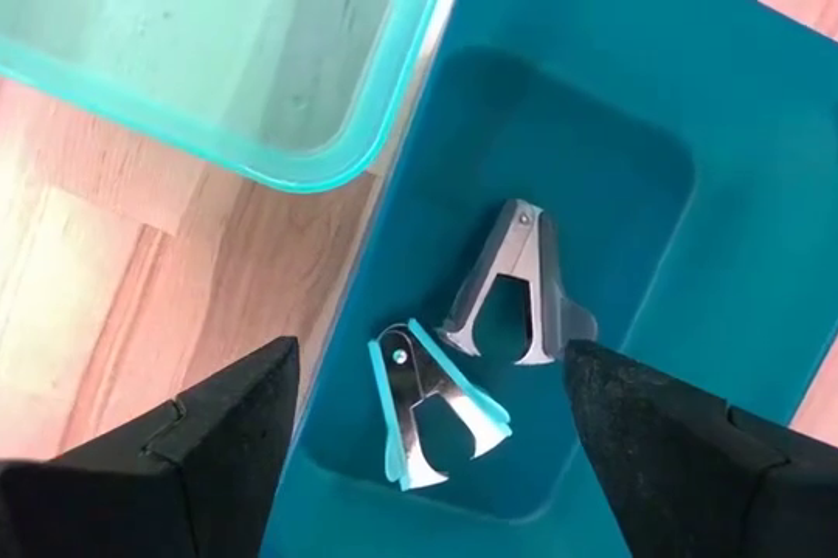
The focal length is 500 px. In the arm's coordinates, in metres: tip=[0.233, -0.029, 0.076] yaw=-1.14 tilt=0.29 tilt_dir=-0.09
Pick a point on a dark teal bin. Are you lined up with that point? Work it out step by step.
Dark teal bin: pixel (696, 217)
Going straight down, the gripper lands at: (384, 315)
Gap right in the image: about 0.118 m
Gap up in the image: about 0.036 m
Image right, in the arm's axes = (cos(yaw), sin(yaw)) = (cos(-1.14), sin(-1.14)) = (0.418, -0.909)
Image up, in the arm's axes = (-sin(yaw), cos(yaw)) = (0.909, 0.418)
Move = gap right * image right + gap up * image up = 0.118 * (0.418, -0.909) + 0.036 * (0.909, 0.418) = (0.082, -0.092) m
New position = tip + move = (0.233, -0.029) + (0.082, -0.092) = (0.315, -0.121) m
Length of the move = sqrt(0.082^2 + (-0.092)^2) = 0.123 m
Lined up (within 0.02 m)? 0.123 >= 0.02, so no
